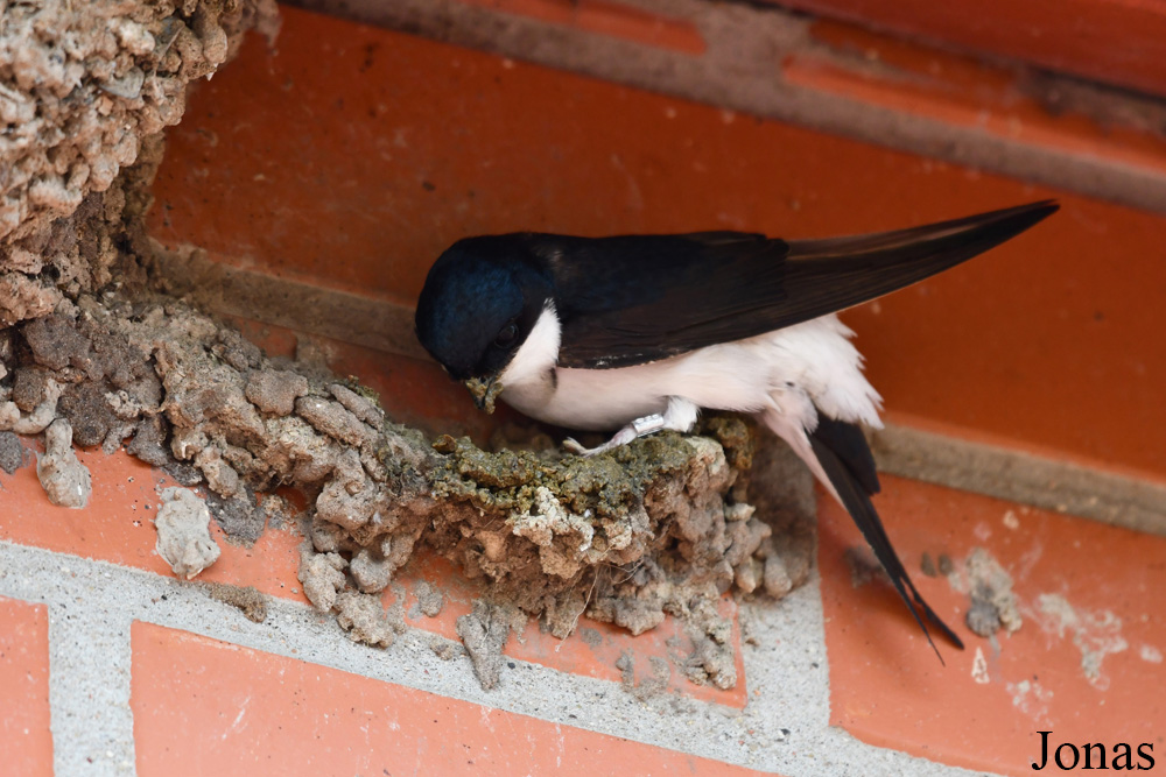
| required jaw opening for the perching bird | 42 millimeters |
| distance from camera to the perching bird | 407 millimeters |
